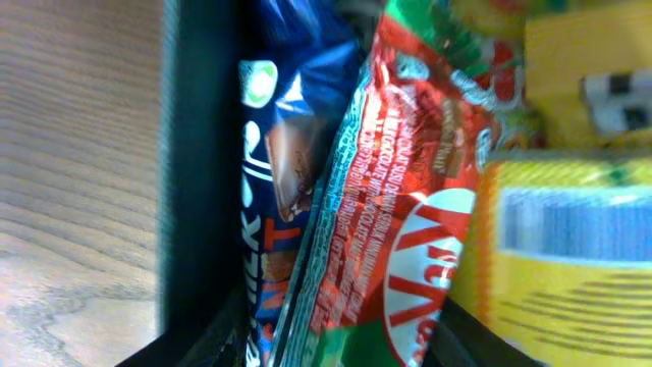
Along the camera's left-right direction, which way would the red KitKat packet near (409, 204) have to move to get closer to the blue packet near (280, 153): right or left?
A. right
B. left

B

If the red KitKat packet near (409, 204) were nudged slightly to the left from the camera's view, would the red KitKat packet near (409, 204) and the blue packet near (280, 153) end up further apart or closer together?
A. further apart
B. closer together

B

